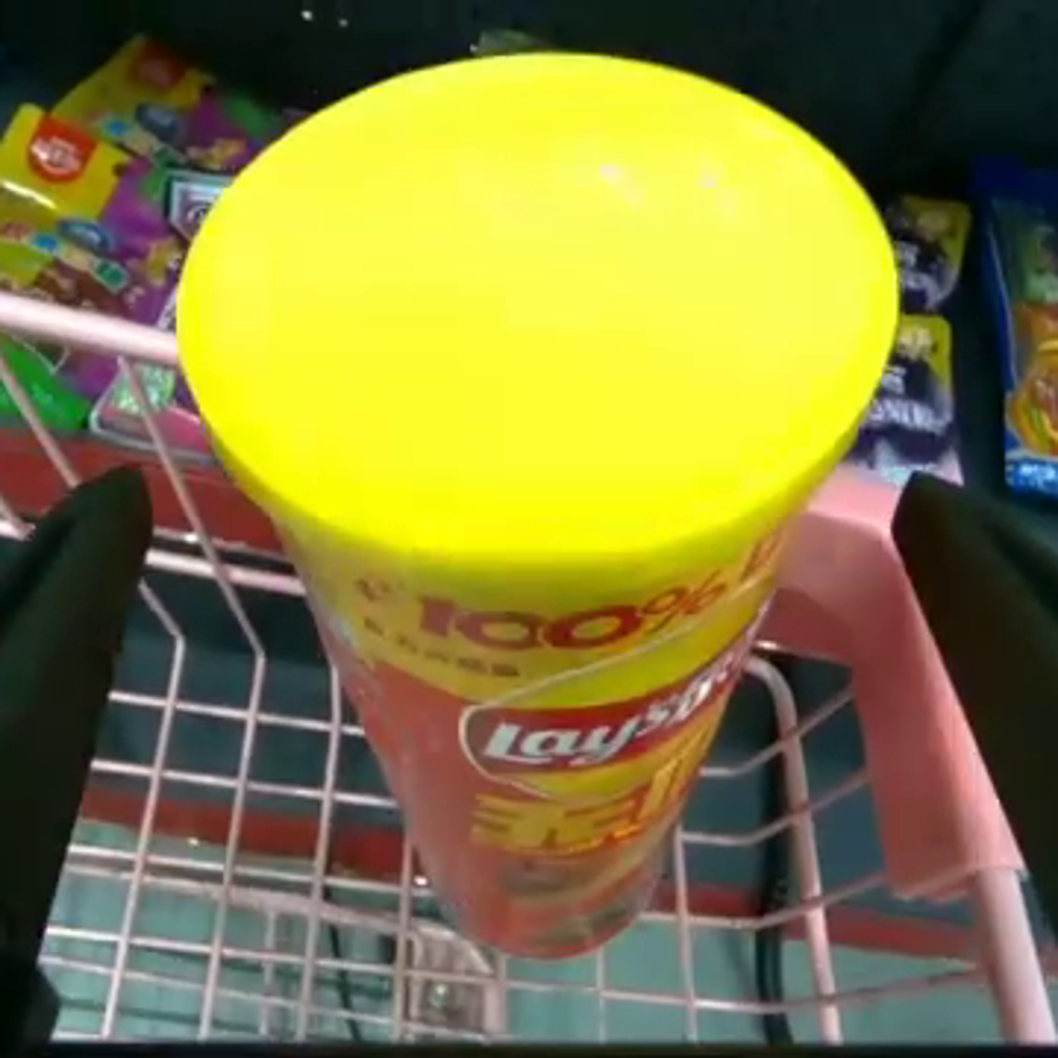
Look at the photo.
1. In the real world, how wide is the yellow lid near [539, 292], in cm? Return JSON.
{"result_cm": 7}
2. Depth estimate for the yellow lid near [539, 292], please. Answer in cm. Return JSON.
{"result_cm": 9}
